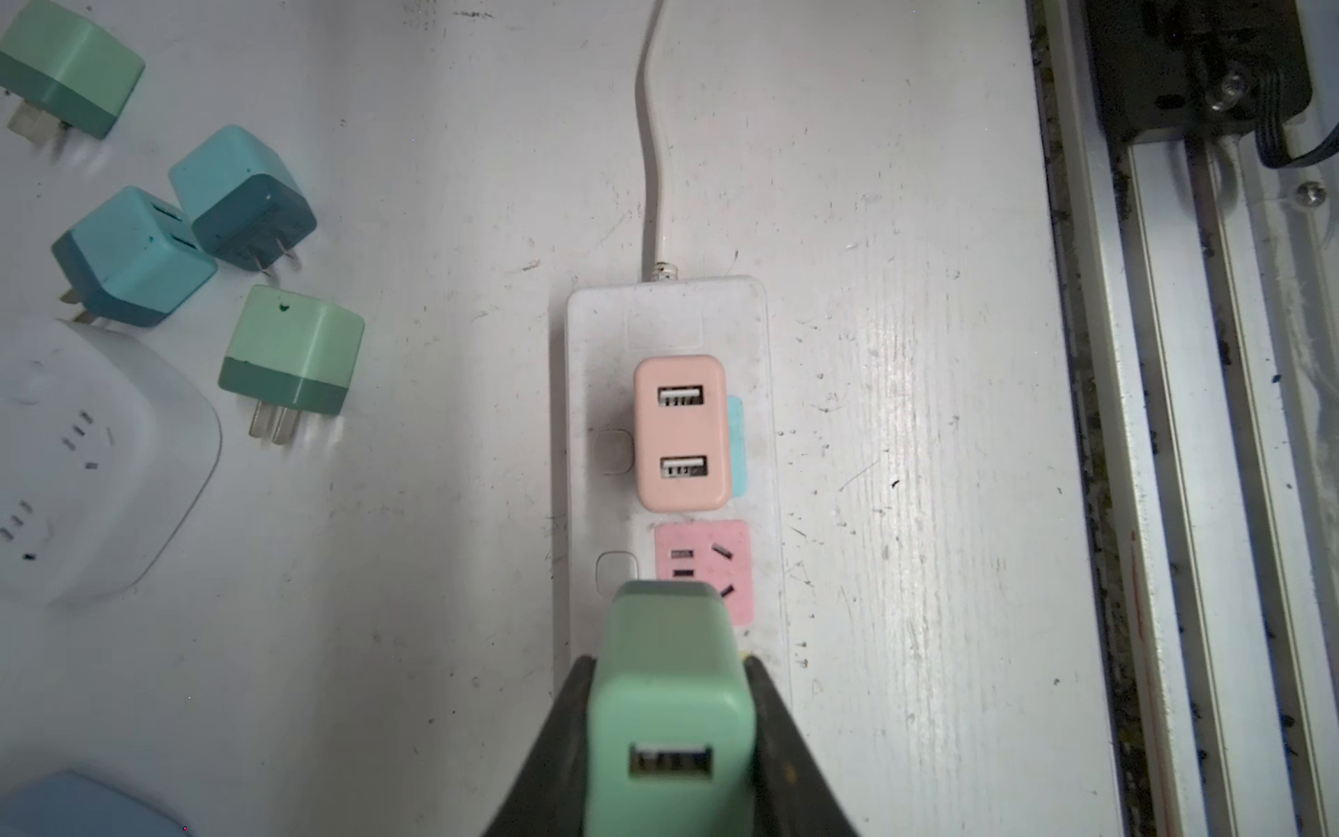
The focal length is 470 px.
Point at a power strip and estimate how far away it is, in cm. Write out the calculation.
Position in the image: (630, 323)
Edges: (569, 496), (776, 485)
Size in pixels = √((776 − 569)² + (496 − 485)²) = 207 px
Physical size ≈ 7.6 cm
Depth = focal length × physical size / size in pixels = 470 × 7.6 / 207 = 17.3 cm
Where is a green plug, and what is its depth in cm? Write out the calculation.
Position in the image: (671, 727)
Edges: (588, 708), (754, 711)
Size in pixels = √((754 − 588)² + (711 − 708)²) = 166 px
Physical size ≈ 2.4 cm
Depth = focal length × physical size / size in pixels = 470 × 2.4 / 166 = 6.8 cm
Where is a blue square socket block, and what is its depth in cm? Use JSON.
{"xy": [239, 193], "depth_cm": 20.6}
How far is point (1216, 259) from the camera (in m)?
0.195
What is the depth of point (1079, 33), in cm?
20.6
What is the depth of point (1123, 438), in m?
0.190
